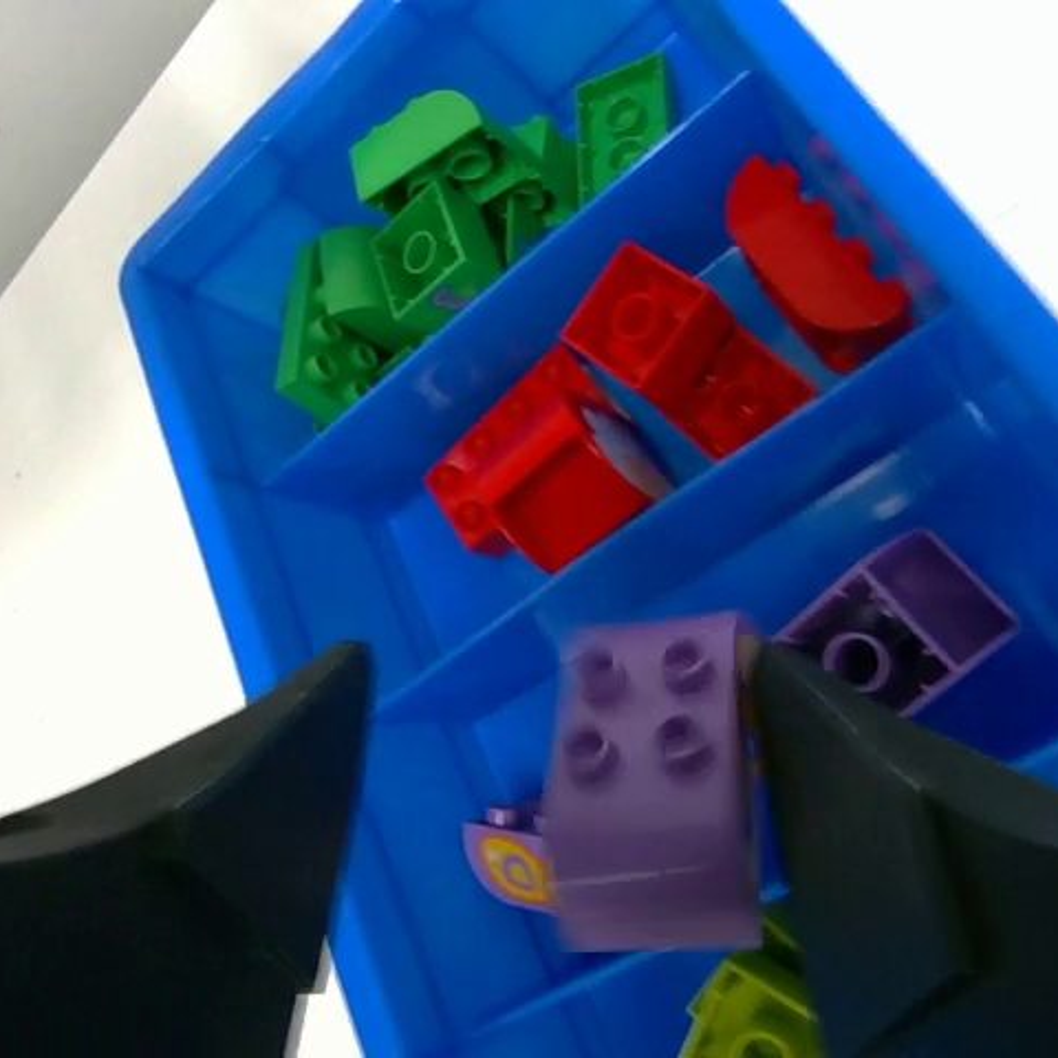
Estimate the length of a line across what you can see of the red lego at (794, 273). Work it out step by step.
True size ≈ 2.2 cm
Opposite edges: (769, 296), (837, 236)
Size in pixels = √((837 - 769)² + (296 - 236)²) = 91 px
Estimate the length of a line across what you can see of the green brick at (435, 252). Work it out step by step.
True size ≈ 3.7 cm
Opposite edges: (388, 294), (479, 214)
Size in pixels = √((479 - 388)² + (294 - 214)²) = 121 px
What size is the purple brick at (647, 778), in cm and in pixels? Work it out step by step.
True size ≈ 5.6 cm
Opposite edges: (639, 627), (657, 948)
Size in pixels = √((657 - 639)² + (948 - 627)²) = 322 px
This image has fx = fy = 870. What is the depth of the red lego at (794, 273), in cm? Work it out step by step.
Depth = focal length × true size / size in pixels = 870 × 2.2 / 91 = 21.0 cm
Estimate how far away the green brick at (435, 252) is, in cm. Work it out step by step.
Depth = focal length × true size / size in pixels = 870 × 3.7 / 121 = 26.6 cm
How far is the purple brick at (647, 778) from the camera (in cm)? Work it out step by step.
Depth = focal length × true size / size in pixels = 870 × 5.6 / 322 = 15.1 cm
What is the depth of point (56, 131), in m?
0.511
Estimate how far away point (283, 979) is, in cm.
10.6
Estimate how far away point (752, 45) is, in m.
0.186
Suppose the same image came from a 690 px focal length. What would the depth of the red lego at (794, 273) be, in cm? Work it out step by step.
Depth = focal length × true size / size in pixels = 690 × 2.2 / 91 = 16.7 cm
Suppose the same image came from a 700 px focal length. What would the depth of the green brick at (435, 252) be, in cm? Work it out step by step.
Depth = focal length × true size / size in pixels = 700 × 3.7 / 121 = 21.4 cm
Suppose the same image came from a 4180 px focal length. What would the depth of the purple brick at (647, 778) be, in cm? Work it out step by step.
Depth = focal length × true size / size in pixels = 4180 × 5.6 / 322 = 72.7 cm
